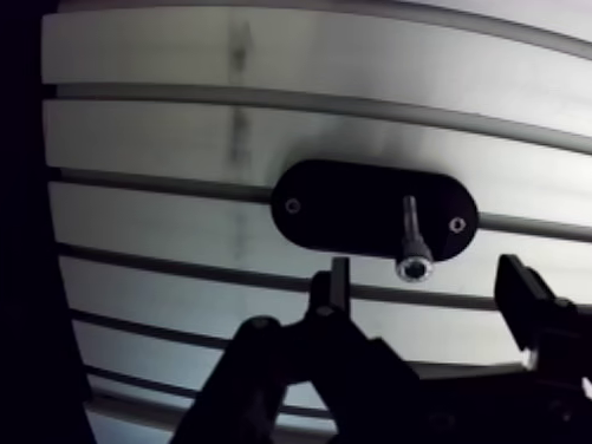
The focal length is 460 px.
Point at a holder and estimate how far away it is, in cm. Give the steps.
Pixel: (373, 224)
Edges: (279, 180), (470, 242)
Span in pixels = sqrt((470 - 279)**2 + (242 - 180)**2) = 201 px
Real span ~ 10.1 cm
Distance from the camera = focal length * real span / span in pixels = 460 * 10.1 / 201 = 23.1 cm
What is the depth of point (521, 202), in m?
0.228
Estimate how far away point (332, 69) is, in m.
0.207
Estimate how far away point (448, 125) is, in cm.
22.0
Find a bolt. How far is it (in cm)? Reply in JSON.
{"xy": [411, 236], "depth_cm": 19.3}
